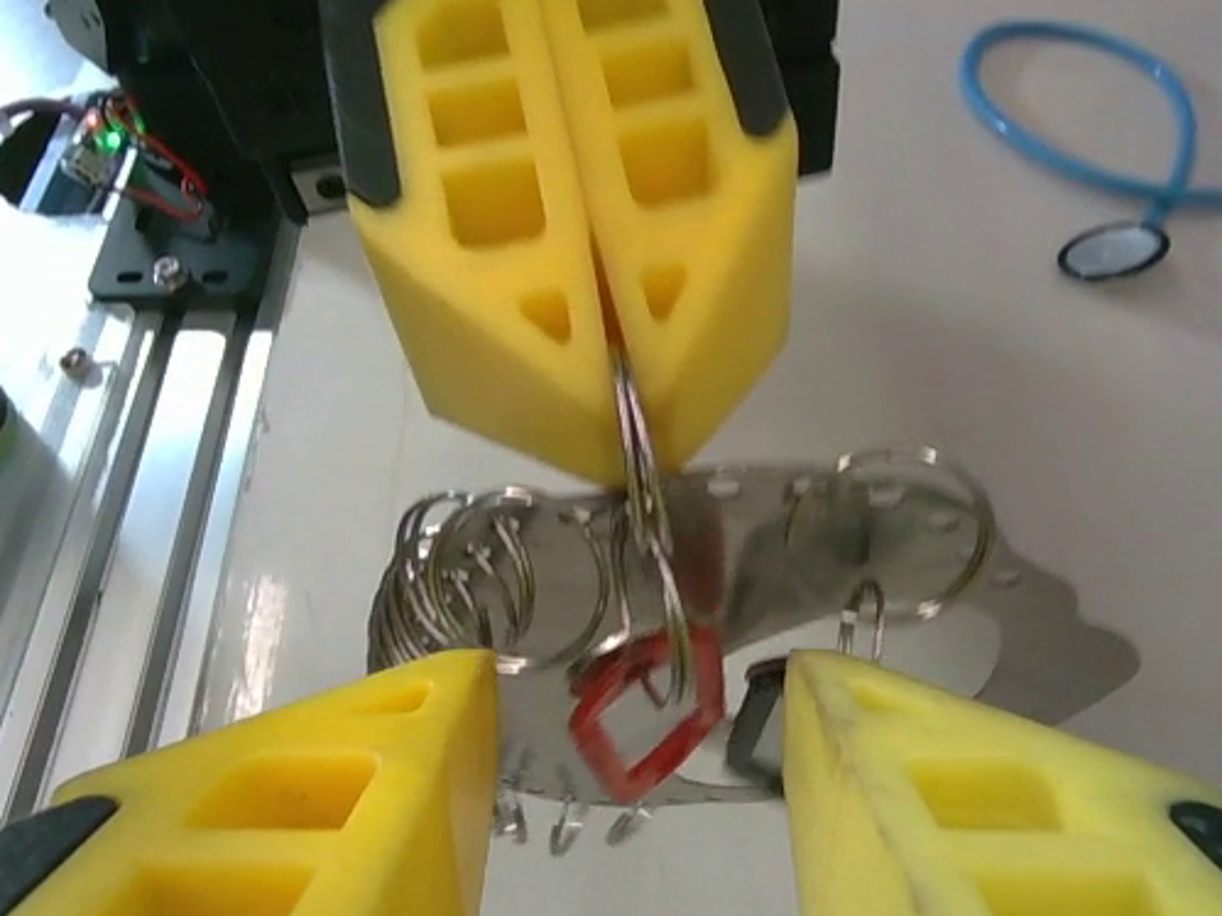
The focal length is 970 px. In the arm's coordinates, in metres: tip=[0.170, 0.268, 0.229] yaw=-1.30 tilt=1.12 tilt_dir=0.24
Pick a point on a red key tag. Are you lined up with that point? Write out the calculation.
Red key tag: pixel (625, 667)
Going straight down, the gripper lands: below the image
Error right in the image ≈ -0.002 m
Error up in the image ≈ 0.006 m
Image right, in the arm's axes = (cos(yaw), sin(yaw)) = (cos(-1.30), sin(-1.30)) = (0.267, -0.964)
Image up, in the arm's axes = (-sin(yaw), cos(yaw)) = (0.964, 0.267)
Move = error right × image right + error up × image up = -0.002 × (0.267, -0.964) + 0.006 × (0.964, 0.267) = (0.005, 0.004) m
Target = tip + move = (0.170, 0.268) + (0.005, 0.004) = (0.175, 0.272) m
Length of the move = √(0.005² + 0.004²) = 0.006 m
Lined up (within 0.02 m)? 0.006 < 0.02, so yes
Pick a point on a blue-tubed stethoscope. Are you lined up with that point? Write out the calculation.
Blue-tubed stethoscope: pixel (1127, 246)
Going straight down, the gripper lands: below the image
Error right in the image ≈ 0.228 m
Error up in the image ≈ 0.268 m
Image right, in the arm's axes = (cos(yaw), sin(yaw)) = (cos(-1.30), sin(-1.30)) = (0.267, -0.964)
Image up, in the arm's axes = (-sin(yaw), cos(yaw)) = (0.964, 0.267)
Move = error right × image right + error up × image up = 0.228 × (0.267, -0.964) + 0.268 × (0.964, 0.267) = (0.319, -0.148) m
Target = tip + move = (0.170, 0.268) + (0.319, -0.148) = (0.489, 0.120) m
Length of the move = √(0.319² + (-0.148)²) = 0.352 m
Lined up (within 0.02 m)? 0.352 ≥ 0.02, so no
